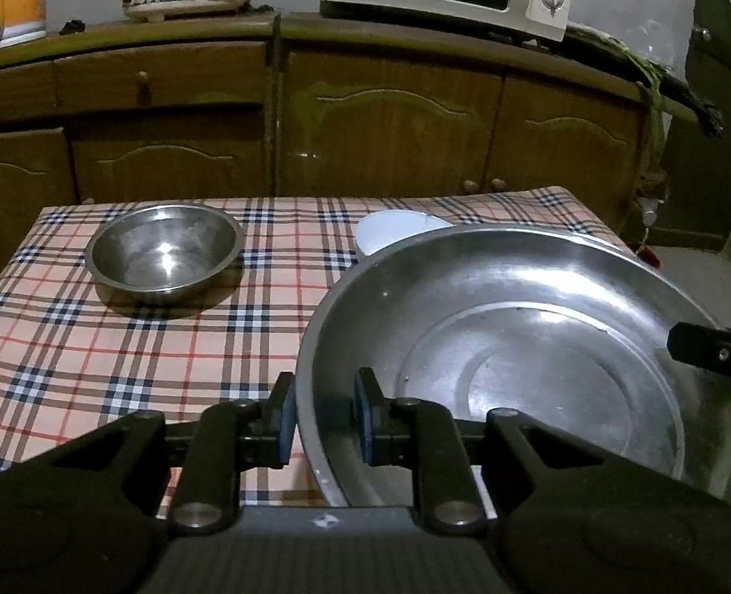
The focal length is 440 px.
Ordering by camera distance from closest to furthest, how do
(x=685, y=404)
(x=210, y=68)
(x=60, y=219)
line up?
(x=685, y=404), (x=60, y=219), (x=210, y=68)

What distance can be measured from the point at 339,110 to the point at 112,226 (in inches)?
16.38

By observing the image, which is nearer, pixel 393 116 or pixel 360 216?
pixel 360 216

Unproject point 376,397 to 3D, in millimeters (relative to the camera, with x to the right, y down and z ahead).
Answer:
(3, 28, 123)

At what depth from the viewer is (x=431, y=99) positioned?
68.8cm

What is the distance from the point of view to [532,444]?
0.289ft

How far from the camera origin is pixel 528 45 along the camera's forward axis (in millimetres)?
758

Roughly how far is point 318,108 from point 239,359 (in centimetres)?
47.2

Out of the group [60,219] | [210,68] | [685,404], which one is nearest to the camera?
[685,404]

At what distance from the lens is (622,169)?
2.640 ft

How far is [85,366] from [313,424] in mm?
311

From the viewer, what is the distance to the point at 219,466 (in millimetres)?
74

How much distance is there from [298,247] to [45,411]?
340 millimetres

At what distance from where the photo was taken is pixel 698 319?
0.624 ft

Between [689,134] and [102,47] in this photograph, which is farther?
[689,134]

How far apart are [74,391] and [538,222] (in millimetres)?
666

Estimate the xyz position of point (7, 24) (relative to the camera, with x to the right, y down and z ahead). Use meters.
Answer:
(-0.702, -0.545, 0.529)

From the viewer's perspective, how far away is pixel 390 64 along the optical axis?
644 millimetres

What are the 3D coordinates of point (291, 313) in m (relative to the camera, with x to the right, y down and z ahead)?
(-0.073, 0.017, 0.435)

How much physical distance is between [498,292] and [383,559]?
0.200m

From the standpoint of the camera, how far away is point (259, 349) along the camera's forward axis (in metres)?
0.394

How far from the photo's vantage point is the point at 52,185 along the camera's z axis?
2.186ft

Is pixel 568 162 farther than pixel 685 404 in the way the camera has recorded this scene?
Yes
